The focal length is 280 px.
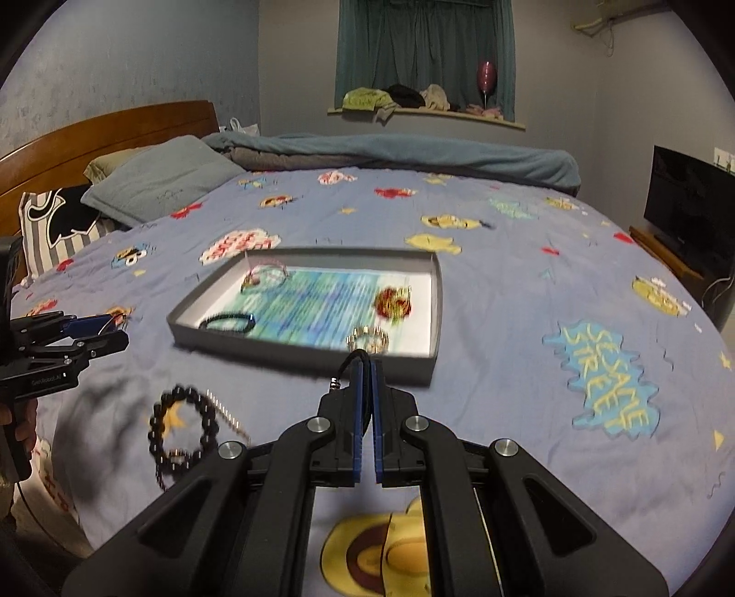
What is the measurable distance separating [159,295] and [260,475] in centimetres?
43.3

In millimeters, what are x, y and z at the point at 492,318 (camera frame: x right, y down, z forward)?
(143, 20, 291)

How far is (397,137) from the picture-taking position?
3.582 feet

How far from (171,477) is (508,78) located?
8.694 feet

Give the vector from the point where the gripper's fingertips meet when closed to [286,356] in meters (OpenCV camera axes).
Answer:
(-0.069, 0.013, 0.111)

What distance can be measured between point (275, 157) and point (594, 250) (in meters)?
1.263

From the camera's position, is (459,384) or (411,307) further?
(411,307)

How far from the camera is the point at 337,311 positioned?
1.048 ft

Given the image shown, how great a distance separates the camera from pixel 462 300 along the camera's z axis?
1.055ft

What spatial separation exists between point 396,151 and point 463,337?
41.54 inches

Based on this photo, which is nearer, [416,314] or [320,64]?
[416,314]

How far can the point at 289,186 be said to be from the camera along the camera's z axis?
89.2 cm

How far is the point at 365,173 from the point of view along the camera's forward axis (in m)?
1.036

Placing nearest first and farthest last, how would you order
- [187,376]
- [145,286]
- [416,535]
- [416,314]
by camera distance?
[416,535] < [187,376] < [416,314] < [145,286]

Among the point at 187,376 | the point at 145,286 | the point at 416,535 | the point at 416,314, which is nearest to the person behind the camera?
the point at 416,535

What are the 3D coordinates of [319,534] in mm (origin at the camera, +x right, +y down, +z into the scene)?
(-27, 146, 130)

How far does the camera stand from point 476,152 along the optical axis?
1002mm

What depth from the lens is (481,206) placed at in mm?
665

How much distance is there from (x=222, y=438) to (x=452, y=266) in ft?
1.164

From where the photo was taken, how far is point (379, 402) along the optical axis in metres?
0.094

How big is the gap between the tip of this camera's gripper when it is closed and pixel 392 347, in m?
0.139

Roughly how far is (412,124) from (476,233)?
1.924 meters

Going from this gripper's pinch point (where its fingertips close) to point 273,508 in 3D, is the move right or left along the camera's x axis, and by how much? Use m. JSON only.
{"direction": "left", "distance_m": 0.021}

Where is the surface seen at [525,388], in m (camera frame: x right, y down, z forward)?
(0.142, 0.077, 0.210)

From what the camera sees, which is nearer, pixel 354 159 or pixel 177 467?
pixel 177 467

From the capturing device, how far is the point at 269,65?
1.747m

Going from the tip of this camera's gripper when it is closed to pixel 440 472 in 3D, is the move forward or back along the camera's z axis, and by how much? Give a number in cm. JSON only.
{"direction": "back", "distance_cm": 7.0}
